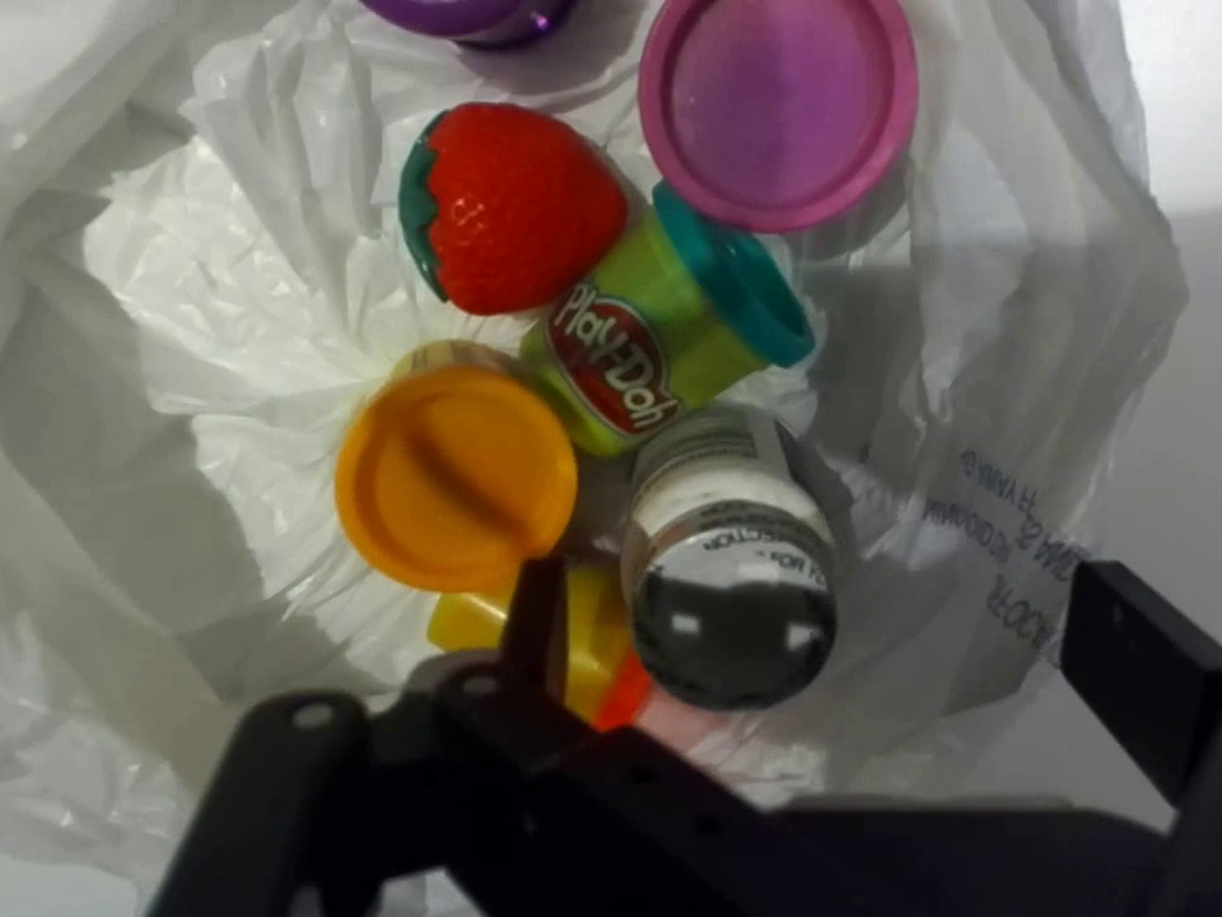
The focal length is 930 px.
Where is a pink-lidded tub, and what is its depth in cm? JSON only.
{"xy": [780, 107], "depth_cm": 17.6}
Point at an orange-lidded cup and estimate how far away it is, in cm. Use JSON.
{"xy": [456, 476], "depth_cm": 20.1}
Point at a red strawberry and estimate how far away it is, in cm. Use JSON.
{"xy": [519, 210], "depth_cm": 19.6}
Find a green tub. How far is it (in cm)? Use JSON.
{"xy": [647, 333], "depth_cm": 20.0}
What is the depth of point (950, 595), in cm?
19.2
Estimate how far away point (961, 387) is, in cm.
20.1
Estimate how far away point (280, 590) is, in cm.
26.5
